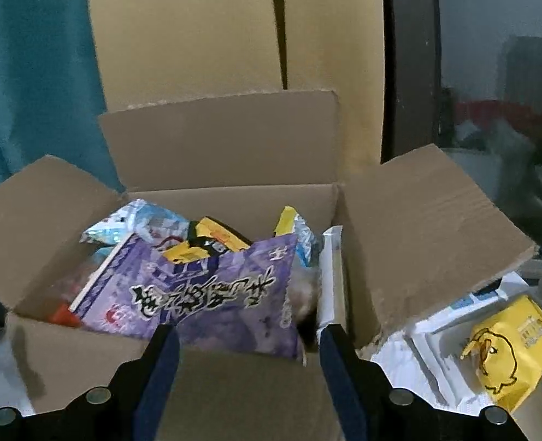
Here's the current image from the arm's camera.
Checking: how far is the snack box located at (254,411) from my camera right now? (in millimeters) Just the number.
178
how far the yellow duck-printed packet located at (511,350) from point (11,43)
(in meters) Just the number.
0.592
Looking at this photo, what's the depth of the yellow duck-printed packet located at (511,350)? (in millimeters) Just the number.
213
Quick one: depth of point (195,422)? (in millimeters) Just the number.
183
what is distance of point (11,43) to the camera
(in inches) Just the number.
10.4
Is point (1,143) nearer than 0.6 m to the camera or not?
yes
